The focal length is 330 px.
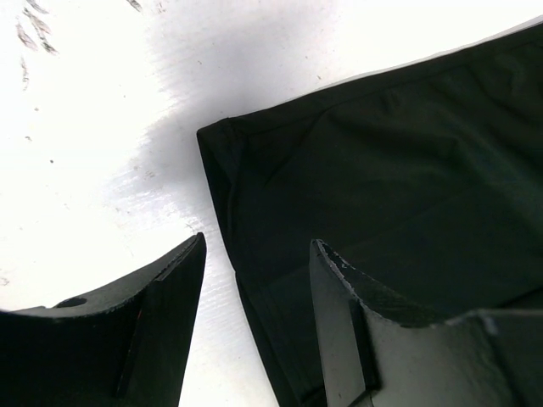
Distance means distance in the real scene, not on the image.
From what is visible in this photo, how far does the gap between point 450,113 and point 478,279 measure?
0.144 m

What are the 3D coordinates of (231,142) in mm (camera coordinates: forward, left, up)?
(197, 23, 37)

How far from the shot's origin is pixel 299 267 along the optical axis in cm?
23.5

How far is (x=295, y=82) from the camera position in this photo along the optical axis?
0.196 m

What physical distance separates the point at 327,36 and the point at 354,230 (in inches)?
4.96

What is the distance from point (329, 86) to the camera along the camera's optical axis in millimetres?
201

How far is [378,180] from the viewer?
8.90 inches

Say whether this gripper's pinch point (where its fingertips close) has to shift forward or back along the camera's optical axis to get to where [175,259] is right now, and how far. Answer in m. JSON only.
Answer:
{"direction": "back", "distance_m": 0.039}

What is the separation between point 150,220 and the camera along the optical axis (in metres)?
0.203

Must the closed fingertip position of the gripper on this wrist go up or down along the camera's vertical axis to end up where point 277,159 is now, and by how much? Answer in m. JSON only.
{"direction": "up", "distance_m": 0.046}

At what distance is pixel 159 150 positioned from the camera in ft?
0.629

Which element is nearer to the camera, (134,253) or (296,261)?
(134,253)

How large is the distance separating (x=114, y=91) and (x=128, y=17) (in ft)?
0.125

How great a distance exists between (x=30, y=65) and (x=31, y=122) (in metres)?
0.028

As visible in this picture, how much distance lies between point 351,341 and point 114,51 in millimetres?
178

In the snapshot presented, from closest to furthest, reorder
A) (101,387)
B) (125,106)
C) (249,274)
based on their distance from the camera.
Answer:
(101,387) < (125,106) < (249,274)

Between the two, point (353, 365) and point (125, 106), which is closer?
point (353, 365)

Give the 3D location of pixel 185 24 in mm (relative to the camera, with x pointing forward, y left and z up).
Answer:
(174, 45, 96)

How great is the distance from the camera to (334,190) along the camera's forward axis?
0.222 m

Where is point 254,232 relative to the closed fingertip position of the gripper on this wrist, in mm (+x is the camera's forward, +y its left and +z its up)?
(71, 4, 0)

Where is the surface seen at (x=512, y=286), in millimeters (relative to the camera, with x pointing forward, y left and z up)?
(283, -208, -69)

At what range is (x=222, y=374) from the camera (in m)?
0.253

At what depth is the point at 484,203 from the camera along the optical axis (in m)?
0.252

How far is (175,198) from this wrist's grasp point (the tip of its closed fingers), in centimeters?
7.8

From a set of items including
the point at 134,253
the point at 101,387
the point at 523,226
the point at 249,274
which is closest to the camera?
the point at 101,387

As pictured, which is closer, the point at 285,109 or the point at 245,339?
the point at 285,109

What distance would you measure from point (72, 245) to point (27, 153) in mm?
58
